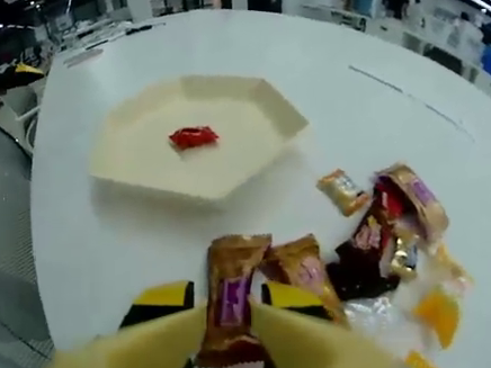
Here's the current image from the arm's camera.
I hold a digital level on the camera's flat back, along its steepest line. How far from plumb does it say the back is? about 48°
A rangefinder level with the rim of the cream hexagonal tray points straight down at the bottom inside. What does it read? about 1.0 in
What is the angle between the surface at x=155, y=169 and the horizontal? about 0°
